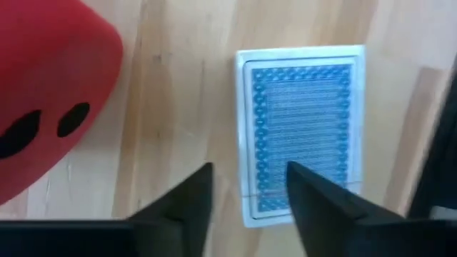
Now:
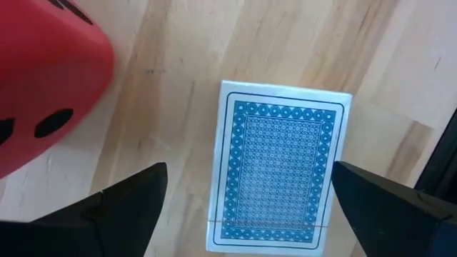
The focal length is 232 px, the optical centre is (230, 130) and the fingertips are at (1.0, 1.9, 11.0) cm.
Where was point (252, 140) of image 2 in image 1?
[274, 107]
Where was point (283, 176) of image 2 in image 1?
[309, 138]
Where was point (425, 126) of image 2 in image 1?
[434, 68]
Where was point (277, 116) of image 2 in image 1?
[295, 78]
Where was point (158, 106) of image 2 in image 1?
[171, 91]
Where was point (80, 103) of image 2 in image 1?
[95, 96]
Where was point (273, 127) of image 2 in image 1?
[292, 90]
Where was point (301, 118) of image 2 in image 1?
[318, 77]
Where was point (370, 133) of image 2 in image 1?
[385, 83]
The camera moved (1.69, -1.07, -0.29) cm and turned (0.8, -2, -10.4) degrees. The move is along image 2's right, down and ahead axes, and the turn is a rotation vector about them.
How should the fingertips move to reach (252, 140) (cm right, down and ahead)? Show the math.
Same point in image 1: (274, 107)
Lens distortion: small
Corrected for the turn = (274, 107) rotated by (-0.8, 2, 10.4) degrees = (286, 119)
Disparity in x = 286 - 252 = 34 px
Pixels from centre = 286 - 230 = 56 px
Depth = (focal length · move right - pixels from centre · move ahead) / disparity = (232 · 1.69 - 56 · (-0.29)) / 34 = (392.08 - (-16.24)) / 34 = 408.32 / 34 = 12.0 cm
Right of the camera = (x - centre x) · depth / focal length = (252 - 230) · 12.0 / 232 = 1.1 cm
Down from the camera = (y - centre y) · depth / focal length = (140 - 130) · 12.0 / 232 = 0.5 cm
From the fingertips = (right, down, depth) - fingertips = (1.1, 0.5, 12.0) - (1.0, 1.9, 11.0) = (0.1, -1.4, 1.0) cm
If I closed now, would that point be between the fingertips? maybe
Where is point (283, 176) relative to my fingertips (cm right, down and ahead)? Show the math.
Same point in image 1: (309, 138)
Lens distortion: small
Corrected for the turn = (309, 138) rotated by (-0.8, 2, 10.4) degrees = (315, 156)
Disparity in x = 315 - 283 = 32 px
Pixels from centre = 315 - 230 = 85 px
Depth = (focal length · move right - pixels from centre · move ahead) / disparity = (232 · 1.69 - 85 · (-0.29)) / 32 = (392.08 - (-24.65)) / 32 = 416.73 / 32 = 13.0 cm
Right of the camera = (x - centre x) · depth / focal length = (283 - 230) · 13.0 / 232 = 3.0 cm
Down from the camera = (y - centre y) · depth / focal length = (176 - 130) · 13.0 / 232 = 2.6 cm
From the fingertips = (right, down, depth) - fingertips = (3.0, 2.6, 13.0) - (1.0, 1.9, 11.0) = (2.0, 0.7, 2.0) cm
If I closed now, would that point be between the fingertips? no
